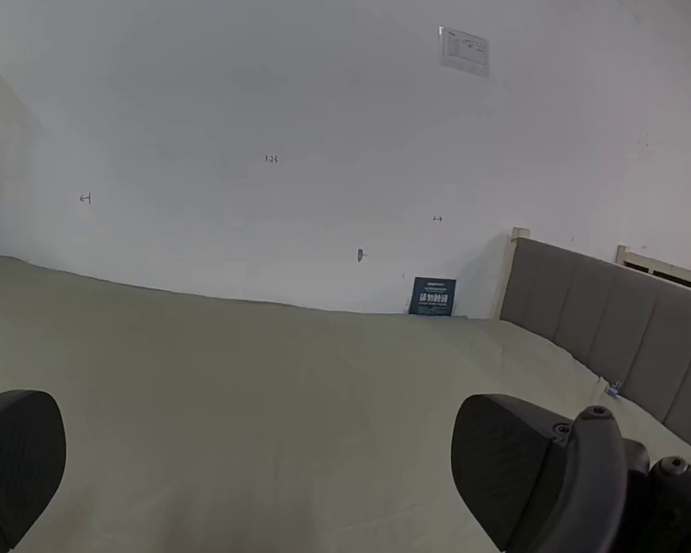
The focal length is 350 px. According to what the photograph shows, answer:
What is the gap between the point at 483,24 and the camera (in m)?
1.085

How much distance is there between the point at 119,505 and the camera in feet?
1.008

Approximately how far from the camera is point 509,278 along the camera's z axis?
1.270 metres

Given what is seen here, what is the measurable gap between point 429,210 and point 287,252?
517mm

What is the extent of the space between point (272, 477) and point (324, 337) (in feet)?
1.691

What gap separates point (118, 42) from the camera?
2.704 feet

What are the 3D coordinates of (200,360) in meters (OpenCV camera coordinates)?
(-0.296, 0.184, 0.686)

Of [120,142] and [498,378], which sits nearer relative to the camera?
[498,378]

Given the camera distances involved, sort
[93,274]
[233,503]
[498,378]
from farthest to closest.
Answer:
[93,274] → [498,378] → [233,503]

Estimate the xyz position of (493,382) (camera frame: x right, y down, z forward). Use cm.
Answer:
(35.8, 25.5, 78.8)

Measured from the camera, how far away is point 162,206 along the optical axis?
1.018 meters

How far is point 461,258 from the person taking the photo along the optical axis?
1296 mm

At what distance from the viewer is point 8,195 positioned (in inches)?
33.91

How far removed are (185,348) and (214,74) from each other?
0.851 meters

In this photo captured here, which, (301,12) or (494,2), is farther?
(494,2)

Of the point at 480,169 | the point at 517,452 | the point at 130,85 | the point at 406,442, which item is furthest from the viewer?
the point at 480,169

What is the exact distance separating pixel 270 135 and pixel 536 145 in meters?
1.055

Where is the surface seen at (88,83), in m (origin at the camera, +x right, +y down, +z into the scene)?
(-0.857, -0.648, 0.839)

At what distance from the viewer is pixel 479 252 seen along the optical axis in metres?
1.305

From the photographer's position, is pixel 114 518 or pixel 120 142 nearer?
pixel 114 518

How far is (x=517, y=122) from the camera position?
47.75 inches

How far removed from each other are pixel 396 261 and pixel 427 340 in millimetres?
330

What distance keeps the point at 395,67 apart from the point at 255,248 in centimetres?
78.9
